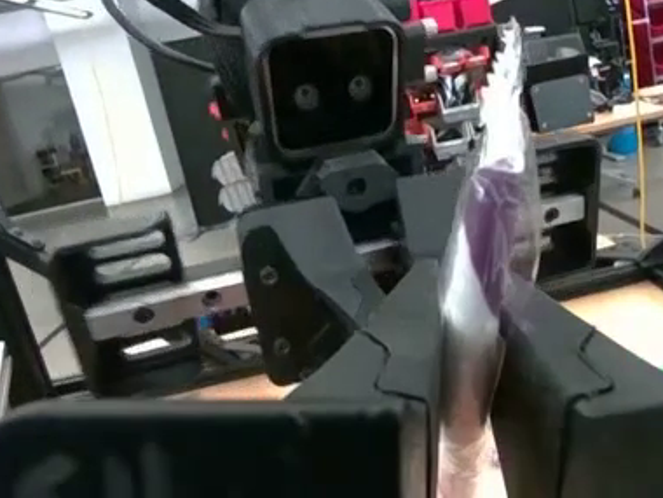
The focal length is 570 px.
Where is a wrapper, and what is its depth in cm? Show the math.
Pixel: (491, 262)
Edge pixels: (447, 252), (534, 271)
Size in pixels = sqrt((534 - 447)**2 + (271 - 252)**2) = 89 px
Real size ~ 1.3 cm
Distance = focal length * real size / size in pixels = 570 * 1.3 / 89 = 8.3 cm
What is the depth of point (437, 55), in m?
2.15
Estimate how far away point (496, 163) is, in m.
0.08
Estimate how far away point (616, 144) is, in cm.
415.8
